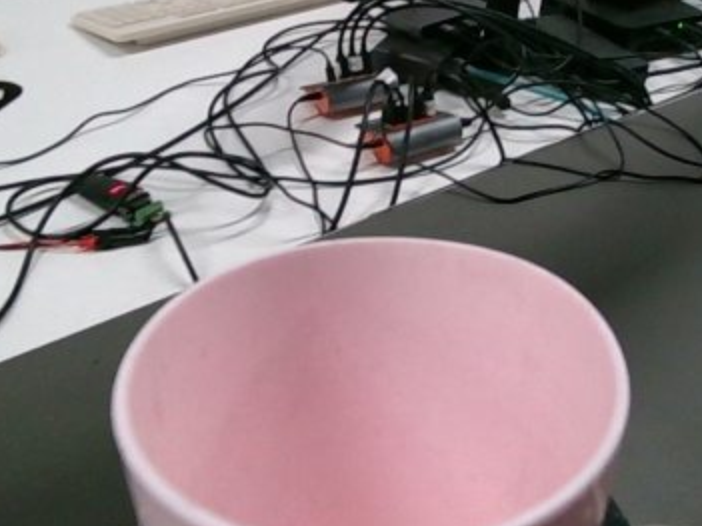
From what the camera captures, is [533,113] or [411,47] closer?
[533,113]

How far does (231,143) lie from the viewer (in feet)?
2.582

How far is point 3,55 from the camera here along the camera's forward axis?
3.051 feet

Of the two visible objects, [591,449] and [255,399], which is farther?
[255,399]

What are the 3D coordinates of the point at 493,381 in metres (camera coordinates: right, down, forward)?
(0.025, 0.021, 0.137)

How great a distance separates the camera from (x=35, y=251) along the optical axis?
0.645 meters

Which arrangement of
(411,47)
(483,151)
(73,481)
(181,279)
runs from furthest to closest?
(411,47), (483,151), (181,279), (73,481)

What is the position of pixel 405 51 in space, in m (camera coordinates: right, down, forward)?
(0.065, -0.253, 0.911)

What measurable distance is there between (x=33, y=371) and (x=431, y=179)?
0.383 metres

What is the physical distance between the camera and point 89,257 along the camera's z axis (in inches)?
25.31

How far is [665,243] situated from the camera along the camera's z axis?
26.33 inches

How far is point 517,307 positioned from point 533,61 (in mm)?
827

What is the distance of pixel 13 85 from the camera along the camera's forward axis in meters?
0.867

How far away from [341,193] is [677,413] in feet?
1.163

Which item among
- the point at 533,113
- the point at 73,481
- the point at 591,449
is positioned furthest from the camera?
the point at 533,113

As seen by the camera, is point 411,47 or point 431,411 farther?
point 411,47

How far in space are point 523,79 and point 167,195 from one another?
43.7 centimetres

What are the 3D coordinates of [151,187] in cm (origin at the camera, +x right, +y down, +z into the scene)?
(-17.7, -6.9, 71.9)

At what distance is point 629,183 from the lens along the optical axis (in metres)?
0.748

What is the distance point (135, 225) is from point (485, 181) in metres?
0.320

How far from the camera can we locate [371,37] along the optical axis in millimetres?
979

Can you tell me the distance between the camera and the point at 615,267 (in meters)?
0.640
